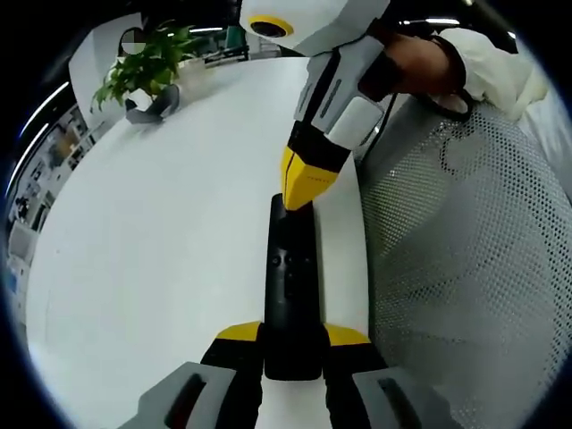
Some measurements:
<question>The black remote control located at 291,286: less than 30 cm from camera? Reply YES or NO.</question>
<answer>YES</answer>
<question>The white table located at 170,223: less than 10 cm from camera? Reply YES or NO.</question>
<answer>NO</answer>
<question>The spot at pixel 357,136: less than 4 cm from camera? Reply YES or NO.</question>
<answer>NO</answer>
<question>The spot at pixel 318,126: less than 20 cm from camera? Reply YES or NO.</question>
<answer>YES</answer>
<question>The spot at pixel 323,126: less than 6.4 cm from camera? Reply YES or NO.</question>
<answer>NO</answer>
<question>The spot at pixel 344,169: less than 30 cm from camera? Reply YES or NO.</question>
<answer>YES</answer>
